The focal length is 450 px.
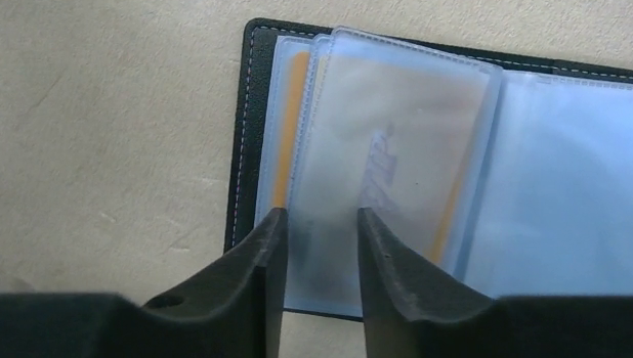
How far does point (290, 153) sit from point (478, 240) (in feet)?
0.239

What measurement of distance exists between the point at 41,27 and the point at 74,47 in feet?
0.044

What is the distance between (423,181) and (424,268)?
2.42 inches

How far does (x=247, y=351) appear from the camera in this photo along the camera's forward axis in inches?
2.70

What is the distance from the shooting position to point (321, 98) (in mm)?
148

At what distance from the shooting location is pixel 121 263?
0.576ft

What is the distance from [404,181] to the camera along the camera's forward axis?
0.492ft

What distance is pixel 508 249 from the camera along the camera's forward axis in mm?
154

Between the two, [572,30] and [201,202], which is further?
[201,202]

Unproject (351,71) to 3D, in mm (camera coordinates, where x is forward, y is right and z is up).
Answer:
(144, 12, 35)

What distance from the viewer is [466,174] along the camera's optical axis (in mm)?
148

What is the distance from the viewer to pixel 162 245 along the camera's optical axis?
0.172 m

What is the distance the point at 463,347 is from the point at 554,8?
0.137m

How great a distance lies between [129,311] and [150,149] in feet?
0.451

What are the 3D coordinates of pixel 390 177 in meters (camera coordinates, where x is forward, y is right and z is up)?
(0.150, 0.025, 0.001)

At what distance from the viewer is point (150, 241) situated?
17.2 centimetres

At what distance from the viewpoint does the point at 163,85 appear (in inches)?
6.23

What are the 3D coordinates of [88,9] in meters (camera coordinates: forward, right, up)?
(0.154, -0.079, 0.059)

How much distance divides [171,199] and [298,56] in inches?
2.80

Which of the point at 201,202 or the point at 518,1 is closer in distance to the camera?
the point at 518,1
